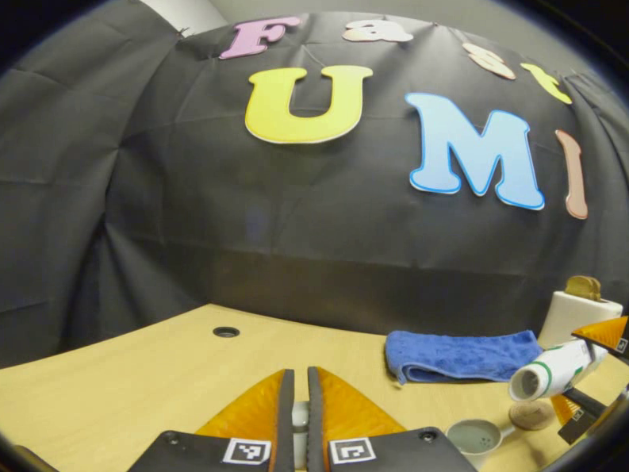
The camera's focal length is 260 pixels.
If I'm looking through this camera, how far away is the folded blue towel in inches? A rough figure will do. 15
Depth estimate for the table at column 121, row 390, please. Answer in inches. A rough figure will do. 8
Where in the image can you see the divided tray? not in frame
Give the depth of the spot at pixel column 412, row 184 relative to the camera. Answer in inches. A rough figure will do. 23
